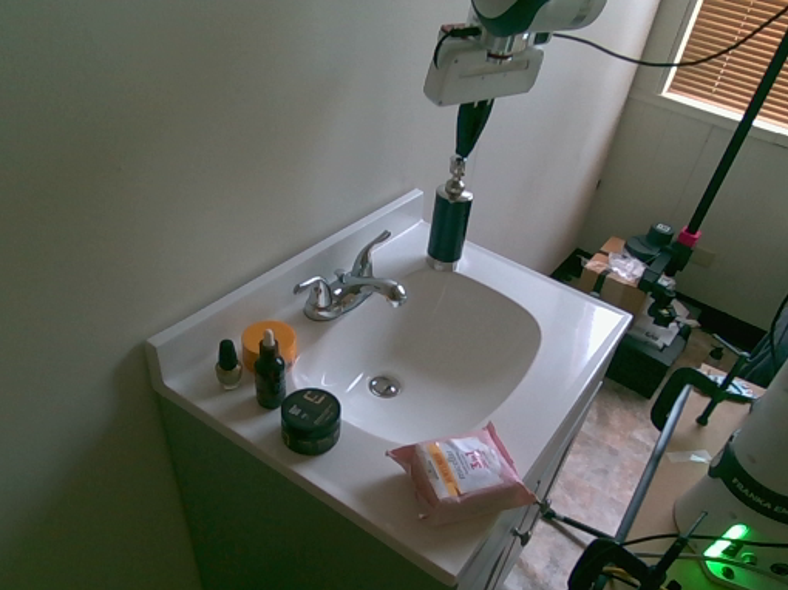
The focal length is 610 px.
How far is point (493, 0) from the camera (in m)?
0.672
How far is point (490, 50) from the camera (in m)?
0.831
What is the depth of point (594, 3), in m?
0.722
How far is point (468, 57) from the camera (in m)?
0.818
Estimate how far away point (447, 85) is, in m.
0.828
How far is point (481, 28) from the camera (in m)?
0.807
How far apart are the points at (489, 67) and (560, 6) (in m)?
0.176
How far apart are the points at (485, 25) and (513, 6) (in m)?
0.050
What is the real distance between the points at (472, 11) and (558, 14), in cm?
15.6
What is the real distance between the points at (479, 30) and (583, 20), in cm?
14.0
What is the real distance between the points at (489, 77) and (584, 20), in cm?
16.3
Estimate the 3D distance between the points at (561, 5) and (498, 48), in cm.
13.8
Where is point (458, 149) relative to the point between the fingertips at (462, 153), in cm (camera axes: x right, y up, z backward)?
-0.8, 0.5, 0.5
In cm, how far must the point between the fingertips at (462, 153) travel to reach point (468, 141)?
3.1
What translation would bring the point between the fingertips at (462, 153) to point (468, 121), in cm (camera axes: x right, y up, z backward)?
0.6, 2.8, 5.8
